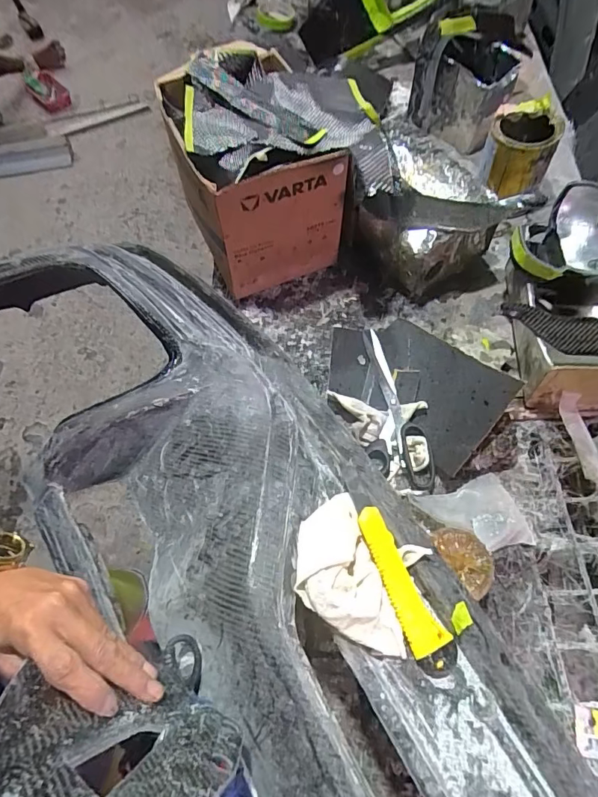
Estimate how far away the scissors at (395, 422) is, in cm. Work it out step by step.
Edges: (363, 335), (434, 486)
True size across the view ≈ 23.2 cm
Apparent size = √((434 - 363)² + (486 - 335)²) = 167 px
Focal length ≈ 460 px
Distance = focal length · true size / apparent size = 460 · 23.2 / 167 = 63.9 cm
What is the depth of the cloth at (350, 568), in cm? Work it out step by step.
Edges: (334, 496), (405, 659)
True size across the view ≈ 15.7 cm
Apparent size = √((405 - 334)² + (659 - 496)²) = 178 px
Distance = focal length · true size / apparent size = 460 · 15.7 / 178 = 40.6 cm
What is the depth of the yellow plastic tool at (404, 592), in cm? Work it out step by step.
Edges: (363, 507), (446, 674)
True size across the view ≈ 16.6 cm
Apparent size = √((446 - 363)² + (674 - 507)²) = 186 px
Distance = focal length · true size / apparent size = 460 · 16.6 / 186 = 41.1 cm
